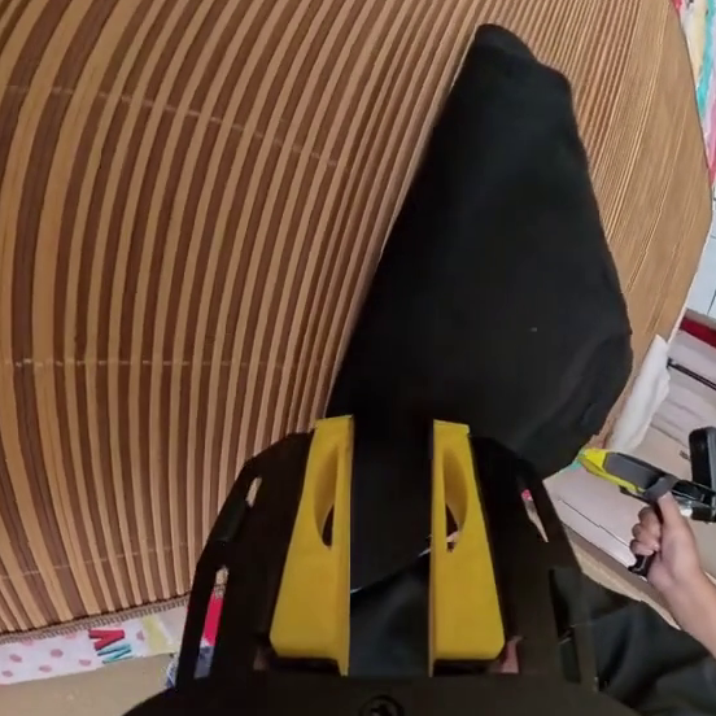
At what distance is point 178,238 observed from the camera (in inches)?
4.75

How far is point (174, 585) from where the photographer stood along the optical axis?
0.162 meters

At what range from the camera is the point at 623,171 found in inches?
12.70

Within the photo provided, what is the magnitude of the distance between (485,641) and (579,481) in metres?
2.789

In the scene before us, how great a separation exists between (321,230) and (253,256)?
3.1cm

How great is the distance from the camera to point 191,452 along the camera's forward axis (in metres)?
0.151

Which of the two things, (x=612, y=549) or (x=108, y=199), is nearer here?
(x=108, y=199)

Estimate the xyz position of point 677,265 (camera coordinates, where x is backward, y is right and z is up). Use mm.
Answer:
(-639, 725, 258)

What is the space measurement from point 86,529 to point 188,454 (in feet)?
0.199

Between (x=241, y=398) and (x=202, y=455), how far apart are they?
0.032 metres

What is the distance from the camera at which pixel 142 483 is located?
0.139 metres

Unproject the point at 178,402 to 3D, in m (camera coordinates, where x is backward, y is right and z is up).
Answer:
(-0.141, -0.074, -0.016)

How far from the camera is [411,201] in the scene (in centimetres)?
16.5

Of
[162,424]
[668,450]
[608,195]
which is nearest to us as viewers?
[162,424]

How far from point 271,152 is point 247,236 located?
3.4cm

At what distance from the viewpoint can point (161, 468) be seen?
0.144 metres

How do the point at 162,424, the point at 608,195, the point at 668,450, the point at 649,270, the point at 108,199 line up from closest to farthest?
the point at 108,199
the point at 162,424
the point at 608,195
the point at 649,270
the point at 668,450

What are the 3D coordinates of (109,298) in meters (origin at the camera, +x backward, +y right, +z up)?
(-0.112, -0.086, 0.024)

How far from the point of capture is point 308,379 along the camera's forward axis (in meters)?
0.178

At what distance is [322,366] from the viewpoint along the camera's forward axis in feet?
0.588

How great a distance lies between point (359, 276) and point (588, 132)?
274 mm

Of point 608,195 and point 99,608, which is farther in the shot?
point 608,195

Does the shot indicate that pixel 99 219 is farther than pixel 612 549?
No
